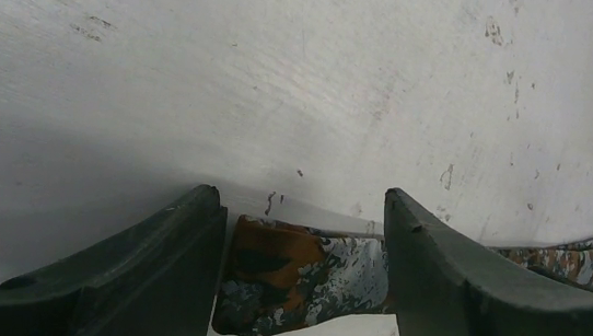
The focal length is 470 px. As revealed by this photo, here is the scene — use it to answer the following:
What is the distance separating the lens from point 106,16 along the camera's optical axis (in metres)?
0.119

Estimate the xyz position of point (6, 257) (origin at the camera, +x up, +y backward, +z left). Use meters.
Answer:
(-0.022, -0.121, 0.072)

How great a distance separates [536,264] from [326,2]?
0.917 ft

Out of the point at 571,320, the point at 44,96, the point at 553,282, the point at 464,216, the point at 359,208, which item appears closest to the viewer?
the point at 571,320

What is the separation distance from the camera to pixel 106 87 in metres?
0.124

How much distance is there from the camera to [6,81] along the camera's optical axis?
110 mm

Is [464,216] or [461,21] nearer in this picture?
[461,21]

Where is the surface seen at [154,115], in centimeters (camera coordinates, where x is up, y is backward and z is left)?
(1.5, -13.5, 4.0)

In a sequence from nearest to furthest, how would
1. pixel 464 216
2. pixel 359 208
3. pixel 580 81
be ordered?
pixel 359 208 → pixel 464 216 → pixel 580 81

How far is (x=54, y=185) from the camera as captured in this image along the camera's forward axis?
0.123 metres

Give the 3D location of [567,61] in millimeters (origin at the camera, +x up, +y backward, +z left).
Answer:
(72, -308, -184)

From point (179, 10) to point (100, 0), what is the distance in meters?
0.021

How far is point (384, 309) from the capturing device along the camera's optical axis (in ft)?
0.735

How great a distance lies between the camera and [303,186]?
180 mm

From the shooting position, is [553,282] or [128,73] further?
[128,73]

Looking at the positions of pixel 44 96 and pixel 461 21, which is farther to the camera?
pixel 461 21

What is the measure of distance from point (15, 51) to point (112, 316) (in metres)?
0.070

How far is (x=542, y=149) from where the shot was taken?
318 millimetres

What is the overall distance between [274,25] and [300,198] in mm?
65

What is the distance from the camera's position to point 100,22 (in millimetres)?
119

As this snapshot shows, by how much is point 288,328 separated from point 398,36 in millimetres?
122

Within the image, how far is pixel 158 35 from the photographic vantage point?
0.423ft

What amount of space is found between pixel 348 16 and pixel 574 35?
218 mm
